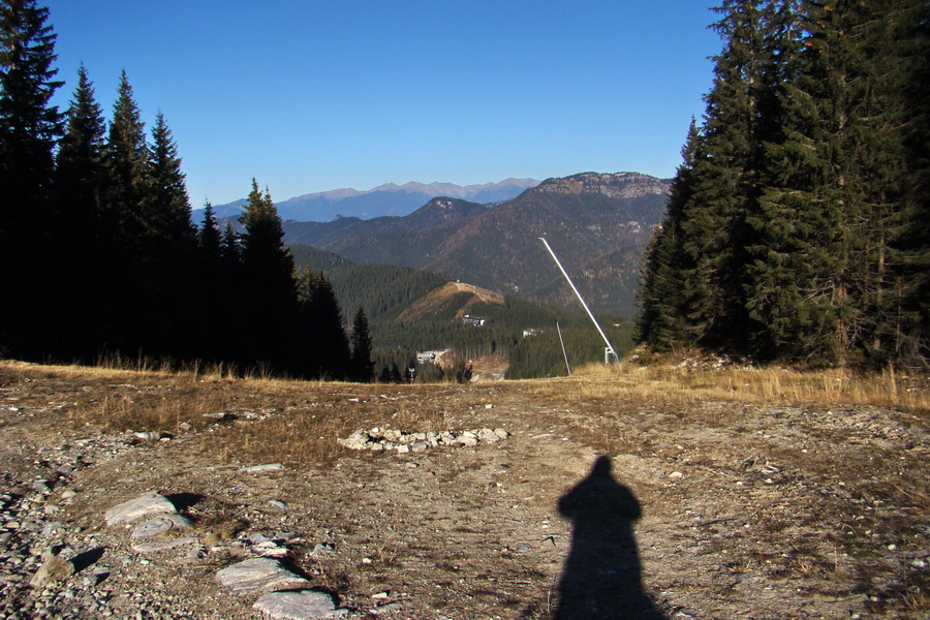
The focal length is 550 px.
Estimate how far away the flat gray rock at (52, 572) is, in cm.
411.7
